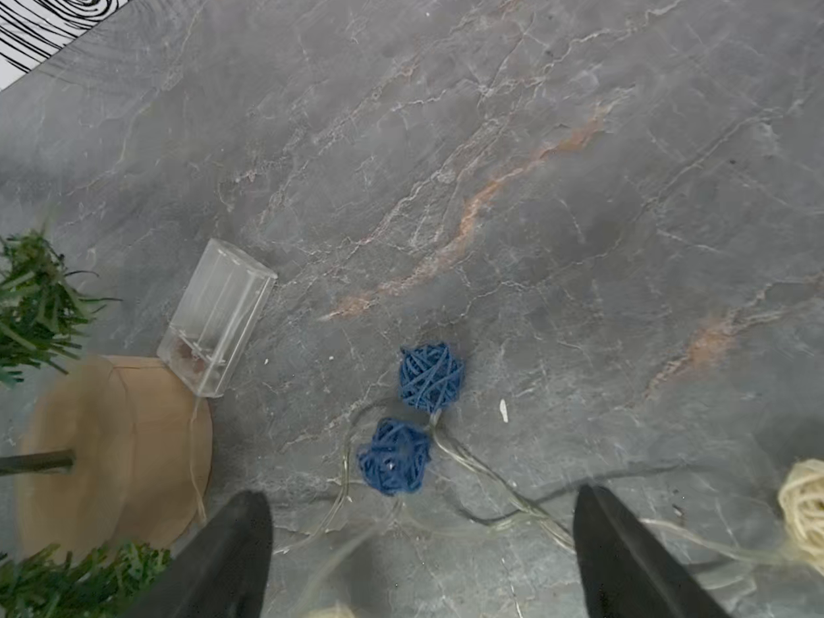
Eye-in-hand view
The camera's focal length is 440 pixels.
- the brown pot compared to the blue ball at (428,367), nearer: The blue ball.
- the blue ball at (428,367) grasp width: 3 centimetres.
